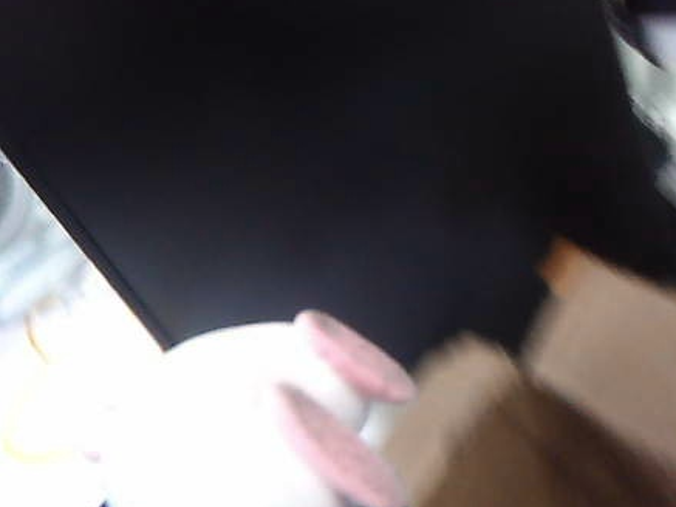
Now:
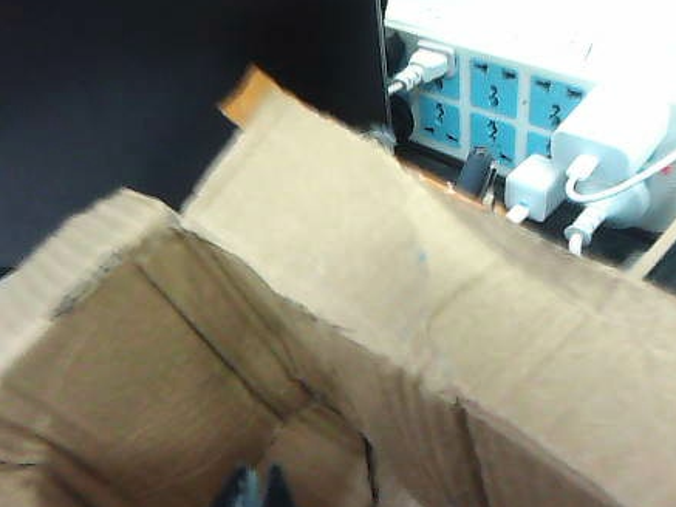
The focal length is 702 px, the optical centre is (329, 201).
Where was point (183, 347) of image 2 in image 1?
[535, 474]
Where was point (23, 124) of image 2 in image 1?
[370, 288]
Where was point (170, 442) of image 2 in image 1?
out of view
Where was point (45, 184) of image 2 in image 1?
[385, 329]
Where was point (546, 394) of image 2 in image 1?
out of view
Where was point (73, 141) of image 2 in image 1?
[407, 296]
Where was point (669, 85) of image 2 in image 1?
out of view
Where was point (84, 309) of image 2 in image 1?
[464, 452]
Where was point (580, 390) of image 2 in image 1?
out of view
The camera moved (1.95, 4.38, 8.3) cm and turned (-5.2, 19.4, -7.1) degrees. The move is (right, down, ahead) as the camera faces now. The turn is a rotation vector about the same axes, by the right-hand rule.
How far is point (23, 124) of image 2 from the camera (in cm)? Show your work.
Same point in image 1: (370, 288)
Lens distortion: small
Corrected for the turn = (370, 288) rotated by (5.2, -19.4, 7.1) degrees = (120, 215)
Parallax in x = 120 − 23 = 97 px
Pixels from centre = 120 − 329 = -209 px
Depth = (focal length × move right − pixels from centre × move ahead) ÷ parallax = (702 × 1.95 − (-209) × 8.3) ÷ 97 = (1368.9 − (-1734.7)) ÷ 97 = 3103.6 ÷ 97 = 32.0 cm
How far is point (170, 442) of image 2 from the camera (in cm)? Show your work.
Same point in image 1: out of view, so can't triangulate
Depth ≈ 26.5 cm
